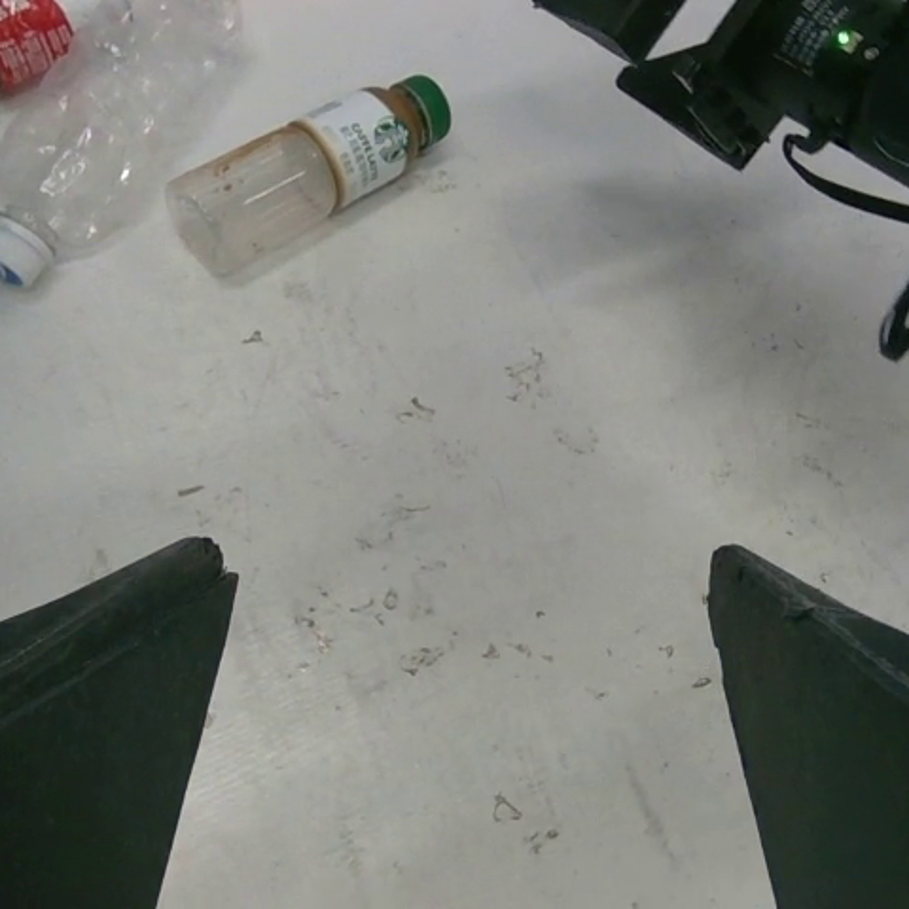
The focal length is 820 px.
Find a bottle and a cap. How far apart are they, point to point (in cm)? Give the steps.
Bottle: pixel (258, 194), depth ≈ 42.1 cm
Cap: pixel (14, 254), depth ≈ 39.5 cm
Offset across the image ≈ 11.8 cm
Depth offset = 42.1 − 39.5 = 2.6 cm
Total distance = √(offset across the image² + depth offset²) = √(11.8² + 2.6²) = 12.1 cm
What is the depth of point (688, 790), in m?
0.402
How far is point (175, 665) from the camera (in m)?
0.124
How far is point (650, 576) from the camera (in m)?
0.441
